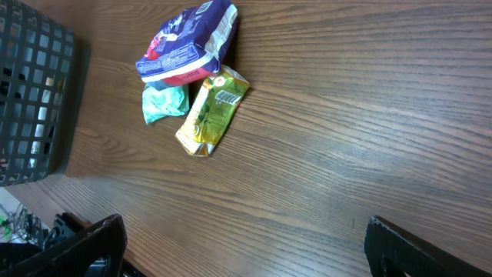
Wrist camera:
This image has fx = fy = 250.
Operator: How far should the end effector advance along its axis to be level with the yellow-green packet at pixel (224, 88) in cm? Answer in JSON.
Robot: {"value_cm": 26.6}
